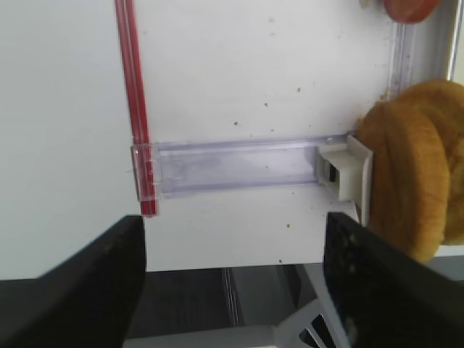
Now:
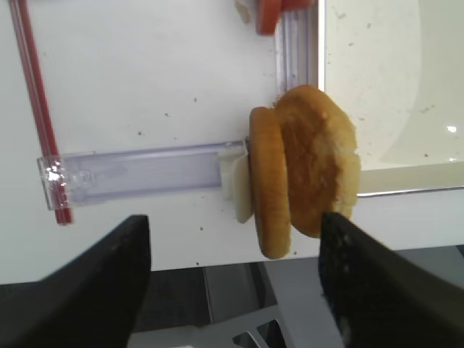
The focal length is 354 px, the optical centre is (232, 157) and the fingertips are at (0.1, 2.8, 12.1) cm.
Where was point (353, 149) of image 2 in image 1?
out of view
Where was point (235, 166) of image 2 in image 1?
[367, 165]
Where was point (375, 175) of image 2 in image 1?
out of view
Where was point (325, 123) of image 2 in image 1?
out of view
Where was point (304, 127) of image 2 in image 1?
[445, 127]
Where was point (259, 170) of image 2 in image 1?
[416, 173]
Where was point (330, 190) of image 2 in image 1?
out of view
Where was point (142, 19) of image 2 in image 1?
out of view
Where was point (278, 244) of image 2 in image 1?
[427, 254]
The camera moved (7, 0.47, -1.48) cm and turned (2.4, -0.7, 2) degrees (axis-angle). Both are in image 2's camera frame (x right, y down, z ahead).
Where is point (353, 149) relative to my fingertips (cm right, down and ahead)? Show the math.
Same point in image 1: out of view, so can't triangulate
Estimated depth: about 17.0 cm
Right of the camera = (x - centre x) * depth / focal length = (353 - 232) * 17.0 / 354 = 5.8 cm
Down from the camera = (y - centre y) * depth / focal length = (149 - 157) * 17.0 / 354 = -0.4 cm
Offset = (right, down, depth) - fingertips = (5.8, -0.4, 17.0) - (0.1, 2.8, 12.1) = (5.7, -3.2, 4.9) cm
Between the fingers? no
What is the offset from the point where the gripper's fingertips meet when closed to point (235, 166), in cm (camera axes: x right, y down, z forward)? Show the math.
Same point in image 1: (367, 165)
Lens distortion: small
Without the rotation = (367, 165) rotated by (-2.4, 0.7, -2) degrees = (373, 175)
Parallax in x = 373 - 235 = 138 px
Pixels from centre = 373 - 232 = 141 px
Depth = (focal length * move right - pixels from centre * move ahead) / parallax = (354 * 7 - 141 * (-1.48)) / 138 = (2478 - (-208.68)) / 138 = 2686.68 / 138 = 19.5 cm
Right of the camera = (x - centre x) * depth / focal length = (235 - 232) * 19.5 / 354 = 0.2 cm
Down from the camera = (y - centre y) * depth / focal length = (166 - 157) * 19.5 / 354 = 0.5 cm
Offset = (right, down, depth) - fingertips = (0.2, 0.5, 19.5) - (0.1, 2.8, 12.1) = (0.1, -2.3, 7.4) cm
Between the fingers? no
